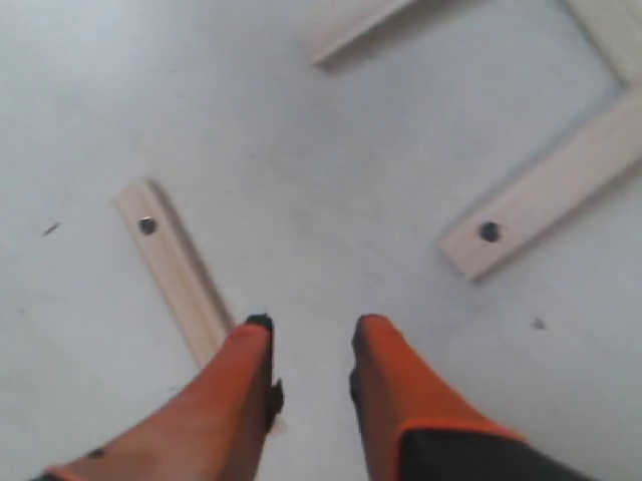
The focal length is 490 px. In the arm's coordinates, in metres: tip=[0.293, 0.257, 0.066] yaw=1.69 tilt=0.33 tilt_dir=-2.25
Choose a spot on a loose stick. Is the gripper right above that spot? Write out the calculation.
Loose stick: at (172, 265)
Spot straight below the gripper: (360, 276)
Offset right in the picture ≈ -0.081 m
Offset up in the picture ≈ 0.000 m
Picture right, in the arm's axes = (cos(yaw), sin(yaw)) = (cos(1.69), sin(1.69)) = (-0.119, 0.993)
Picture up, in the arm's axes = (-sin(yaw), cos(yaw)) = (-0.993, -0.119)
Move = offset right · picture right + offset up · picture up = -0.081 · (-0.119, 0.993) + 0.000 · (-0.993, -0.119) = (0.010, -0.080) m
Target = tip + move = (0.293, 0.257) + (0.010, -0.080) = (0.303, 0.177) m
Length of the move = √(0.010² + (-0.080)²) = 0.081 m
Lined up (within 0.02 m)? 0.081 ≥ 0.02, so no
